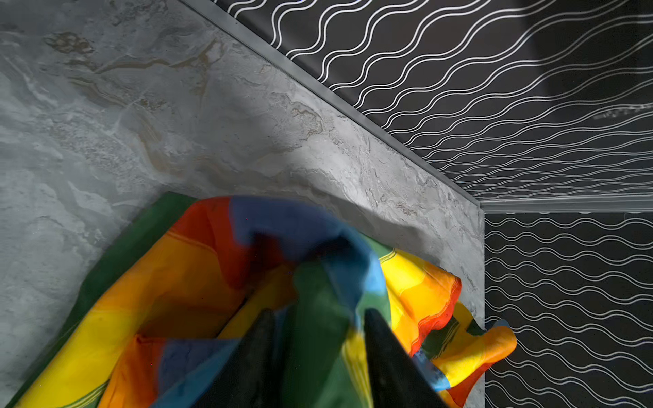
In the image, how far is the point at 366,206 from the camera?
37.4cm

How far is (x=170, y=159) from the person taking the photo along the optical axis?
20.7 centimetres

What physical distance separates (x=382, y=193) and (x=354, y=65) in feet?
0.64

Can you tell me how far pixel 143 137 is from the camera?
196mm

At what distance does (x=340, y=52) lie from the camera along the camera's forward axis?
12.12 inches

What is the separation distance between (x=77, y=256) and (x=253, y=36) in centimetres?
27.3

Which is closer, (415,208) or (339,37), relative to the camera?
(339,37)

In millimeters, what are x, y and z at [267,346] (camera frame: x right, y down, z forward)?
(-16, 43, 68)

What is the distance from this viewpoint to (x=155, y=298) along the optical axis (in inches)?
6.43

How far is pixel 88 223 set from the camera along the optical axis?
6.74 inches

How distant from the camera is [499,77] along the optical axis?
0.31m

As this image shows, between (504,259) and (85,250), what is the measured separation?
0.95 meters

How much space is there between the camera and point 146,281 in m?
0.16

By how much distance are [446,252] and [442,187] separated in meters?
0.15

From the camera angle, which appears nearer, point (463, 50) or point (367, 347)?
point (367, 347)

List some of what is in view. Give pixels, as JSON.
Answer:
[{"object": "jacket", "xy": [212, 282]}]

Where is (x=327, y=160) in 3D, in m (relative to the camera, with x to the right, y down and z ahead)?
(0.007, -0.043, 0.328)
